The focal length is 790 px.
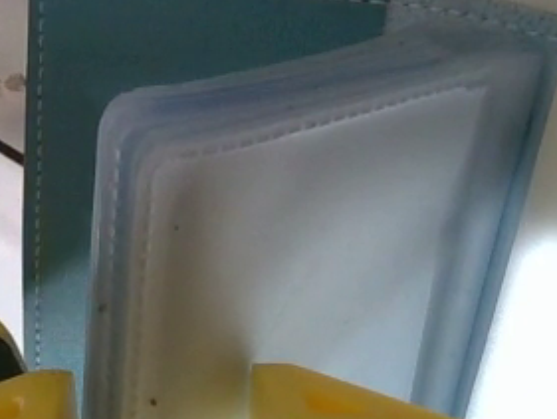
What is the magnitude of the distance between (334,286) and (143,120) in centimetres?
3.7

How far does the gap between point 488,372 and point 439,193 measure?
0.035 meters

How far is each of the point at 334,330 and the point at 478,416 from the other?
4.1cm

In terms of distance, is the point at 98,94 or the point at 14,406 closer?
the point at 14,406

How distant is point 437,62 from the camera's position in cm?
9.9

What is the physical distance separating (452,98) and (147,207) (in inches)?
1.81

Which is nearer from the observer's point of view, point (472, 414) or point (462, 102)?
point (462, 102)

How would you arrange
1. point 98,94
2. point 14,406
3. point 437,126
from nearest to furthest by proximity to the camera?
point 14,406 → point 437,126 → point 98,94

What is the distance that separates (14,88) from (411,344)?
121 mm

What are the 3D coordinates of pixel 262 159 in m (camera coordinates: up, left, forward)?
(0.005, 0.002, 0.080)

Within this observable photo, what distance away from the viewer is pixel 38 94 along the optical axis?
0.419ft

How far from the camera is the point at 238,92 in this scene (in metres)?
0.082

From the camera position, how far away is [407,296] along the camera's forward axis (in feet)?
0.374

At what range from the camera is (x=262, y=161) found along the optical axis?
0.080m

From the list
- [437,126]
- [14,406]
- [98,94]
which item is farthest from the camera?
[98,94]

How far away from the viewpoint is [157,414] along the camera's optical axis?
0.280 ft

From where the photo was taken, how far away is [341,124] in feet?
0.285

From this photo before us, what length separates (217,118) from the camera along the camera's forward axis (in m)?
0.076

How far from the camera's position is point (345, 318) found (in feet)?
0.342

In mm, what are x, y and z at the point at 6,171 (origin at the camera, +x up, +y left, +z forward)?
(10, 73, 204)

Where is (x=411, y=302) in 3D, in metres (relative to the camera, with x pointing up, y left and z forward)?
(-0.013, -0.018, 0.116)

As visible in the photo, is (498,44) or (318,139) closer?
(318,139)
